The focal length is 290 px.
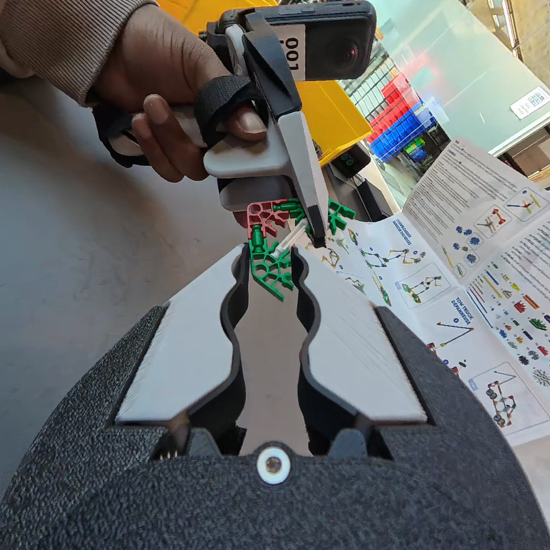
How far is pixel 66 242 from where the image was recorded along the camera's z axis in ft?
0.580

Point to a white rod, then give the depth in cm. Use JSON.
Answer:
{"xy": [289, 238], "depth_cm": 15.0}

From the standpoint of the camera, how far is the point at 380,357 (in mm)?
78

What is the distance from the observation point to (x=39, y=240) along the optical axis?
0.550ft

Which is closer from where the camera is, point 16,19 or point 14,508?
point 14,508

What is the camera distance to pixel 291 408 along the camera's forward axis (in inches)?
9.06

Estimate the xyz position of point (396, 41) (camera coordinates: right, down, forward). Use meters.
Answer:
(1.844, -3.538, 4.508)

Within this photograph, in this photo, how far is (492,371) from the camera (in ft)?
1.137

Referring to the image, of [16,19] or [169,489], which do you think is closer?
[169,489]

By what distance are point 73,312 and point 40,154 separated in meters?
0.115

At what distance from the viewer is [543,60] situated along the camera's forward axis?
3244 mm

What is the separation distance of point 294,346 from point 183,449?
0.691 feet

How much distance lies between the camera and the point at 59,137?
0.210 meters

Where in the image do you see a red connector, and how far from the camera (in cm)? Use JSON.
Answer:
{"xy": [262, 216], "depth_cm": 15.5}

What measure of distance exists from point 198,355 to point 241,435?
5.52 inches

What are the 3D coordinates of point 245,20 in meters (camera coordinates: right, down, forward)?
(-0.018, -0.150, 0.174)

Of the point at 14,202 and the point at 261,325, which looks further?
the point at 261,325

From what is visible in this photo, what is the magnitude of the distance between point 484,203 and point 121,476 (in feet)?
1.558

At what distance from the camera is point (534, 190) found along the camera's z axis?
34.6 cm
